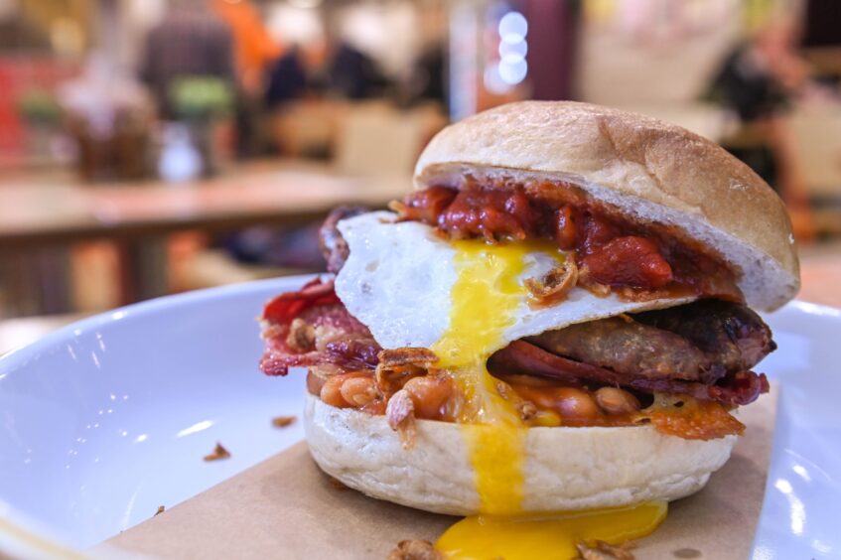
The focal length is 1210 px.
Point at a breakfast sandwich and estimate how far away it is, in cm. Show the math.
Position in the image: (539, 316)
Endpoints: (309, 395), (789, 232)
Apparent size = √((789 − 309)² + (395 − 232)²) = 507 px
True size ≈ 12.2 cm
Distance = focal length × true size / apparent size = 1210 × 12.2 / 507 = 29.1 cm
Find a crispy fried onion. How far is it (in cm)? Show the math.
Position in the image: (402, 417)
Endpoints: (397, 391), (408, 448)
Apparent size = √((408 − 397)² + (448 − 391)²) = 58 px
True size ≈ 1.3 cm
Distance = focal length × true size / apparent size = 1210 × 1.3 / 58 = 27.1 cm
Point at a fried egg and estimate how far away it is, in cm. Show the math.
Position in the image: (428, 277)
Endpoints: (342, 268), (687, 301)
Apparent size = √((687 − 342)² + (301 − 268)²) = 347 px
True size ≈ 8.6 cm
Distance = focal length × true size / apparent size = 1210 × 8.6 / 347 = 30.0 cm
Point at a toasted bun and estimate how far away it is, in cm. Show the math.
Position in the image: (545, 462)
Endpoints: (310, 450), (718, 468)
Apparent size = √((718 − 310)² + (468 − 450)²) = 408 px
True size ≈ 9.6 cm
Distance = focal length × true size / apparent size = 1210 × 9.6 / 408 = 28.5 cm
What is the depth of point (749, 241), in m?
0.290
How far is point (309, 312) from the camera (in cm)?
33.6
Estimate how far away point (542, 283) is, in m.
0.288
